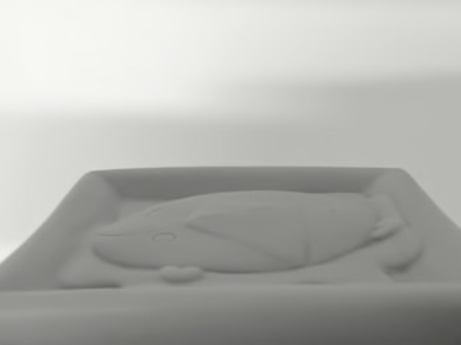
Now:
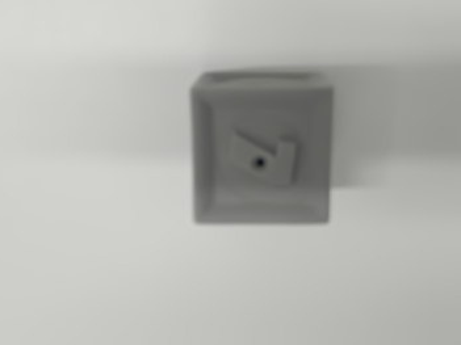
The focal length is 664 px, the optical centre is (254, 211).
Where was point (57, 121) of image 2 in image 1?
out of view
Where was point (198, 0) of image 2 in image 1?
out of view
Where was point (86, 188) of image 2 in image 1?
out of view
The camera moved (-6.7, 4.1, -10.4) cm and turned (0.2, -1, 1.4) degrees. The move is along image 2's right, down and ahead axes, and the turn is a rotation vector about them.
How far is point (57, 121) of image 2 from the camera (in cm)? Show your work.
Same point in image 1: out of view, so can't triangulate
Depth by eye ≈ 30.8 cm
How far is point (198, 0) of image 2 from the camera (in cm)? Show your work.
Same point in image 1: out of view, so can't triangulate
Depth by eye ≈ 29.1 cm
